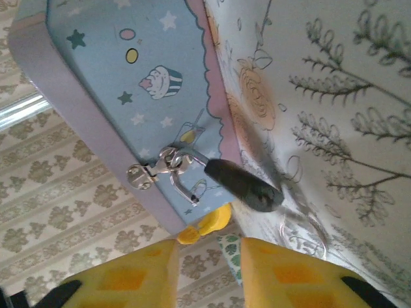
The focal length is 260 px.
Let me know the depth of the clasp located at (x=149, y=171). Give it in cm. Maybe 14.5 cm.
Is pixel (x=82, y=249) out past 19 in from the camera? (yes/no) yes
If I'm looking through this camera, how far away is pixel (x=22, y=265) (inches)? It's about 27.1 in away.
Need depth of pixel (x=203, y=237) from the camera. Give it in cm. It's 70.3 cm away.
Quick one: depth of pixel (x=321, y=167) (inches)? Somewhere near 2.9 in.
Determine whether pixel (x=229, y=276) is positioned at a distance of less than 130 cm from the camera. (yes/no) yes
